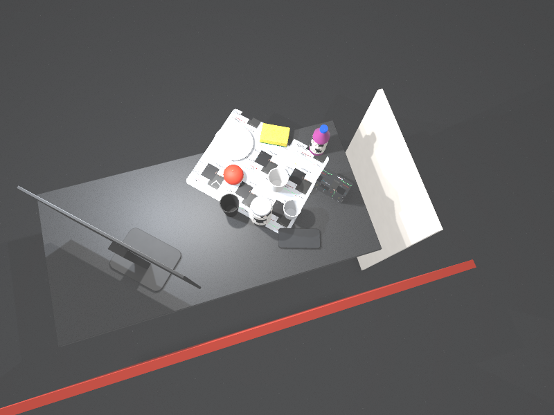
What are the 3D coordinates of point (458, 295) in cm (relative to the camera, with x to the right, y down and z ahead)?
(110.6, 53.7, 236.9)

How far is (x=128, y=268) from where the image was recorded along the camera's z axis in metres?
1.42

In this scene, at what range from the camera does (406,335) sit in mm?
2286

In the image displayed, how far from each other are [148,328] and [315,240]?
4.204 feet

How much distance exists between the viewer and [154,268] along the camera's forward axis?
142.5cm

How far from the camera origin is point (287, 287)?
2331 mm

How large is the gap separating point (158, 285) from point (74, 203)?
464mm

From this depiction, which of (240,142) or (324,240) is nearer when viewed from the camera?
(324,240)

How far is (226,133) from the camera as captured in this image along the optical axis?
5.237 ft

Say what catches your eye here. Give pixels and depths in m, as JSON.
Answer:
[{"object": "phone", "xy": [299, 238], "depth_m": 1.486}, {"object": "box", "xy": [333, 185], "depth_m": 1.479}, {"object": "cup", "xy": [291, 209], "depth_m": 1.522}, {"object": "bottle", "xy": [319, 140], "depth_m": 1.478}]

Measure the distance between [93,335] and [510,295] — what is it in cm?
231.3

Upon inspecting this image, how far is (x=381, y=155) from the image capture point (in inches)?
65.74

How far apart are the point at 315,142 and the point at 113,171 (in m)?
1.54

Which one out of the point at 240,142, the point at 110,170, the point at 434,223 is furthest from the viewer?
the point at 110,170

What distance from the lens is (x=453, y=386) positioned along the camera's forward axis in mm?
2219

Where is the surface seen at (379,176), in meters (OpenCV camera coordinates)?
(0.459, -0.139, 1.752)

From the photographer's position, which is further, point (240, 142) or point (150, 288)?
point (240, 142)

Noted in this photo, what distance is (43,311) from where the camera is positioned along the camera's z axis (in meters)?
2.22
